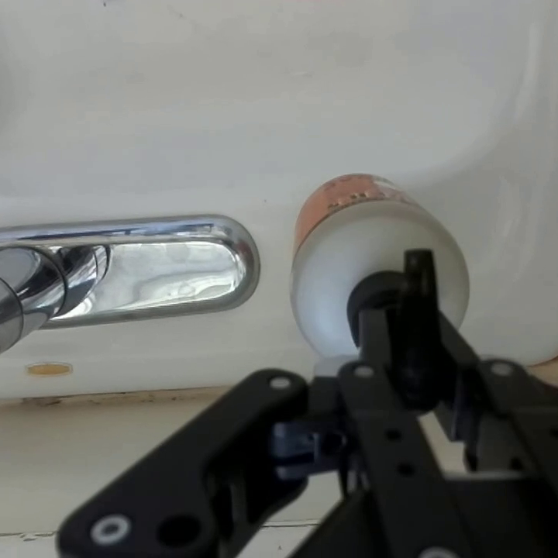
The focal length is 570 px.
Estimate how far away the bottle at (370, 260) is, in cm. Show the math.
Real span ≈ 5.9 cm
Endpoints: (290, 288), (450, 234)
Span in the image = √((450 − 290)² + (288 − 234)²) = 169 px
Distance = focal length × real span / span in the image = 570 × 5.9 / 169 = 19.9 cm
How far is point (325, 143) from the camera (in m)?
0.480
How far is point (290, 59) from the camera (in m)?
0.469
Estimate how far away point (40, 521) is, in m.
0.283
